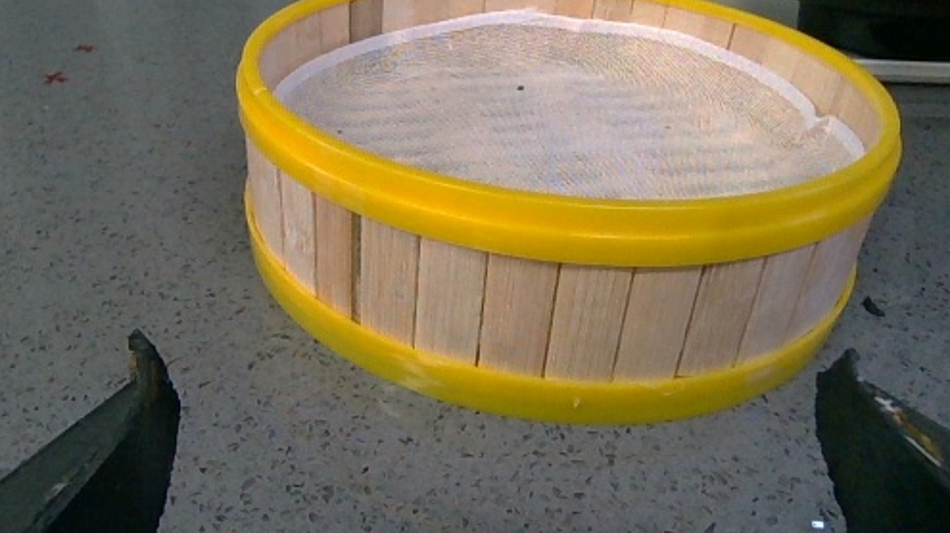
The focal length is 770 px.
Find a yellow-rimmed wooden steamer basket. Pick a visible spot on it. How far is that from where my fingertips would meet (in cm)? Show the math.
Where the fingertips would meet: pixel (488, 395), depth ≈ 10.2 cm
Yellow-rimmed wooden steamer basket: pixel (522, 303), depth ≈ 18.7 cm
Ahead = object depth − fingertip depth = 18.7 − 10.2 = 8.5 cm
Right of the fingertips ≈ 1.6 cm
Down from the fingertips ≈ -0.4 cm
Straight-line distance = √(ahead² + right² + down²) = √(8.5² + 1.6² + (-0.4)²) = 8.7 cm
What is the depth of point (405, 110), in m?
0.309
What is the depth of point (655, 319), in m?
0.189
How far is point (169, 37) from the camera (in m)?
0.467
